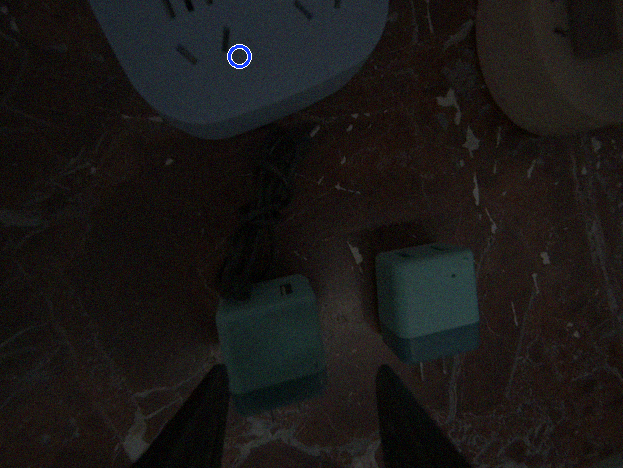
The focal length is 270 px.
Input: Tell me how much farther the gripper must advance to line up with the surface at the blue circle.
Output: Around 4.4 centimeters
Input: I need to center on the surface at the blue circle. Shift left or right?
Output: Left
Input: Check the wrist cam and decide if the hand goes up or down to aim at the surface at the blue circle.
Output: Up
